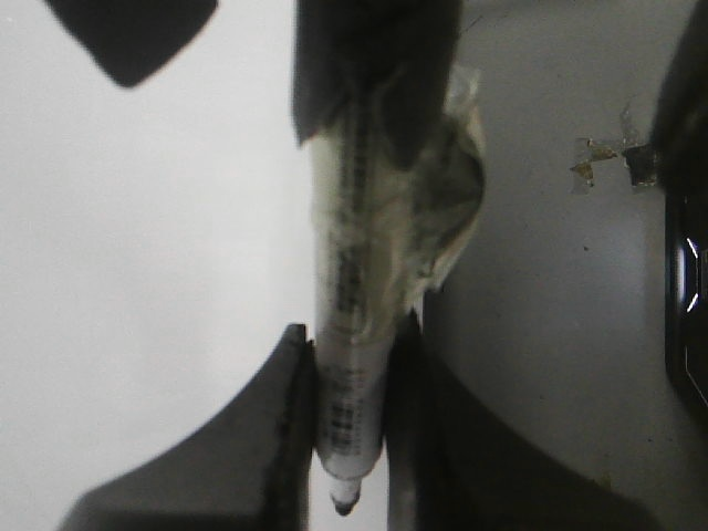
[request] Is the surface at (378, 285) in front of the surface at (132, 105), as seen from the camera? Write 1 for yes and 0 for no.
[reply] 1
[request] What's the distance from my viewpoint to the surface at (352, 45)? Use centimeters.
[reply] 6.4 cm
[request] The surface at (423, 269) closer than 15 cm to the lens? Write 1 for yes and 0 for no.
[reply] 1
[request] In this photo, does the surface at (188, 383) lie less than 50 cm from the point the shot was taken from? Write 1 for yes and 0 for no.
[reply] 1
[request] What is the depth value of the surface at (374, 224)? Use centimeters.
[reply] 8.1 cm
[request] Work out how far the surface at (610, 181) is from the camera's viewpoint. Use centimeters.
[reply] 94.3 cm
[request] Please give distance of the surface at (352, 45) from the surface at (378, 285). Use centimeters.
[reply] 3.9 cm
